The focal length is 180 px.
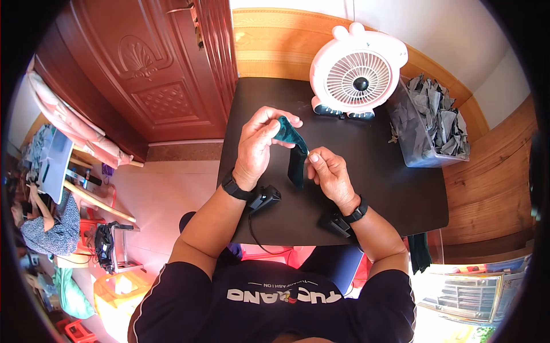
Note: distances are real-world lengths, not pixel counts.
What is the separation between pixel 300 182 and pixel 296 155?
6.2 centimetres

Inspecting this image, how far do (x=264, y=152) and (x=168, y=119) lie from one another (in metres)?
1.01

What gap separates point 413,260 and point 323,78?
0.77 m

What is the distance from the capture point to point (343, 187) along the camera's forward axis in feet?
1.00

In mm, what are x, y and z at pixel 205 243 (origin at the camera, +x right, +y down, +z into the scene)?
(-123, 124, 288)

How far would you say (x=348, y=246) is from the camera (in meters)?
0.40

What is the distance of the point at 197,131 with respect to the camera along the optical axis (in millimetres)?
1124

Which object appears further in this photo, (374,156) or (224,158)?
(374,156)

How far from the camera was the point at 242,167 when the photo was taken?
0.28 m

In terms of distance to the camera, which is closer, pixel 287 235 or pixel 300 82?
pixel 287 235

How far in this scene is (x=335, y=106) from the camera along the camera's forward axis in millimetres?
444

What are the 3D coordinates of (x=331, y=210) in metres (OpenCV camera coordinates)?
(0.141, 0.084, 0.401)

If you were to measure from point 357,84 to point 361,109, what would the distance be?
115 millimetres

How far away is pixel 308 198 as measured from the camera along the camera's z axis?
1.349 ft

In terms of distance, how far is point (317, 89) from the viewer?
1.314 feet

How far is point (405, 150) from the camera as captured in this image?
0.45 meters

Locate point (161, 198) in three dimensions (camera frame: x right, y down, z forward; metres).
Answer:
(-0.786, 0.164, 1.057)

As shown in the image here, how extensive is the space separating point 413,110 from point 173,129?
4.335 ft

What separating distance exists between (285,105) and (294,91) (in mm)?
74

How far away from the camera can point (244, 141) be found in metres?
0.26
